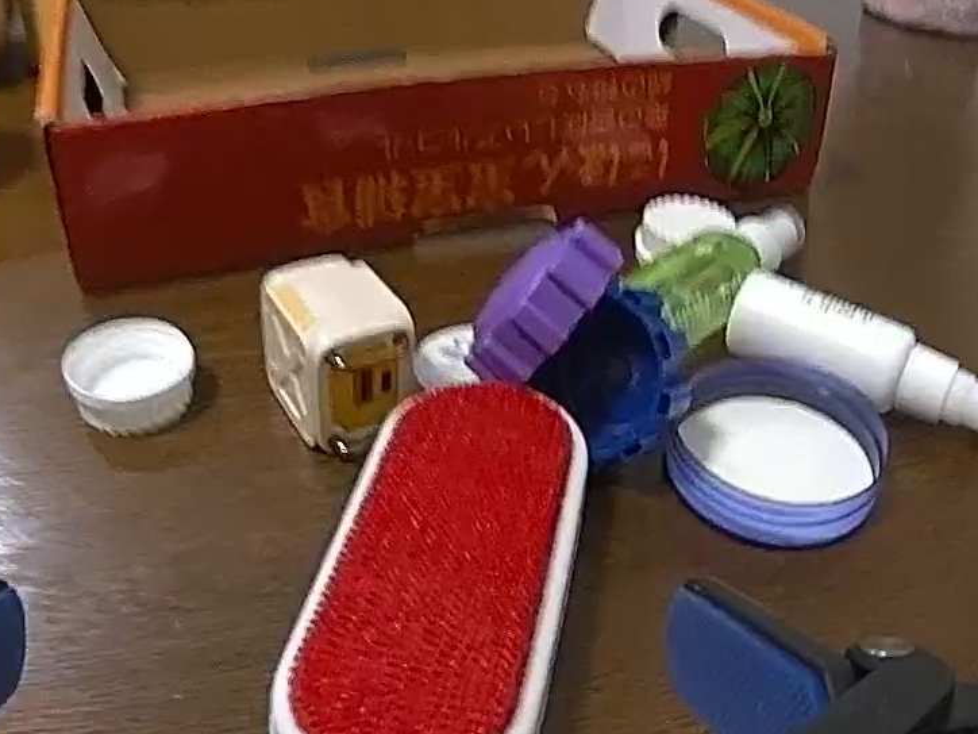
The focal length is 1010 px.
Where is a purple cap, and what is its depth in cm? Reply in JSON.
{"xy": [566, 271], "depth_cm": 26.7}
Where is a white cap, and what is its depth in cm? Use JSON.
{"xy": [934, 392], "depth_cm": 27.8}
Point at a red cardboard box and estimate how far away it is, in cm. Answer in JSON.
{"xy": [258, 118], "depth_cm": 34.9}
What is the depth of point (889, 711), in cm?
7.9
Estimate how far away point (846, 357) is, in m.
0.292
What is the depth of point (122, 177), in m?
0.351
